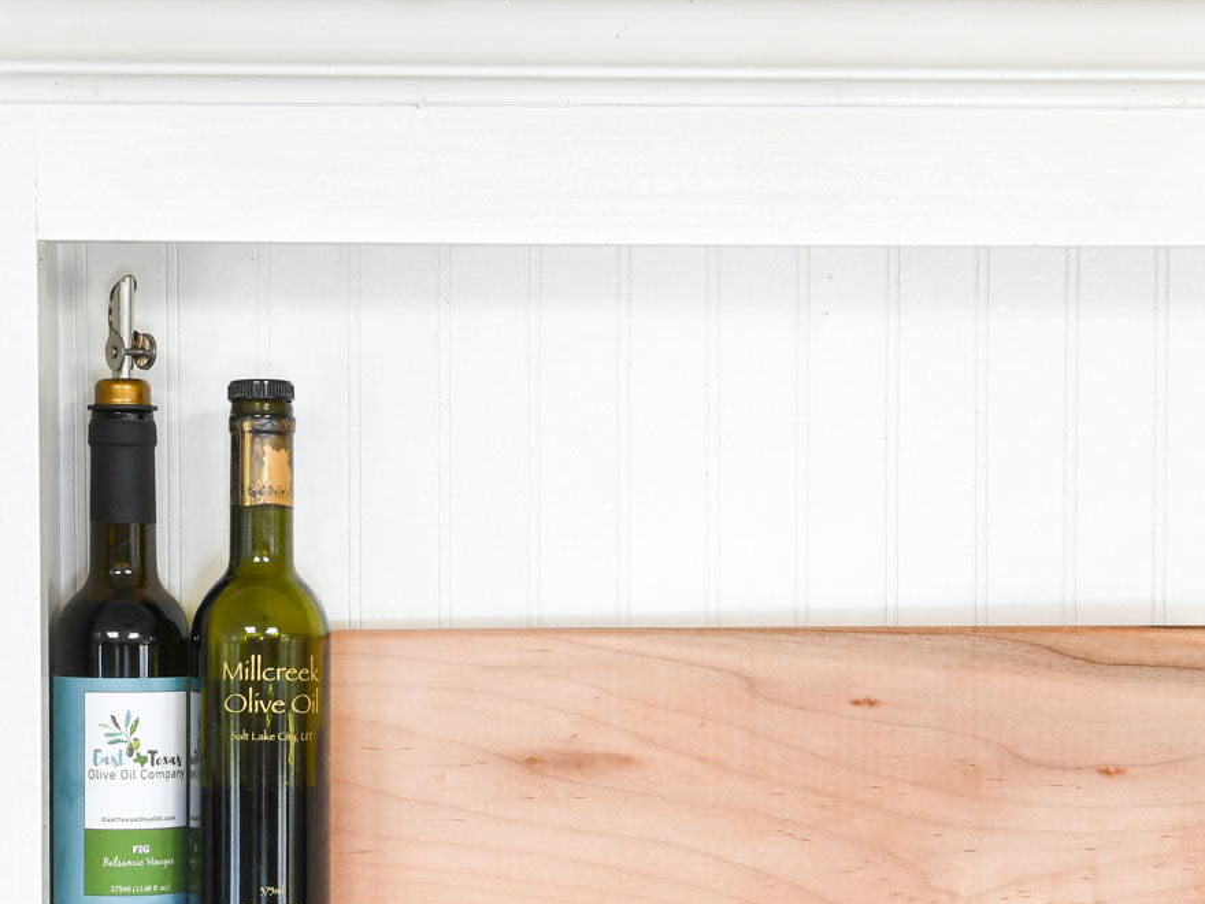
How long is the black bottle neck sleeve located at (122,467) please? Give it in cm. Somewhere around 5.2 cm.
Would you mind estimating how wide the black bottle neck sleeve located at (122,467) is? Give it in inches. It measures about 1.1 in.
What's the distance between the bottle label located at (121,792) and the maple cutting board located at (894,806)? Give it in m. They're about 0.355 m apart.
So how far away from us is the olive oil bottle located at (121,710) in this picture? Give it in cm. The olive oil bottle located at (121,710) sits about 105.1 cm away.
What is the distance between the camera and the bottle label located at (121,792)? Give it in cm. I'd estimate 104.6 cm.
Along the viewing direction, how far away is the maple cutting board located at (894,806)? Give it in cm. It's 108.7 cm away.
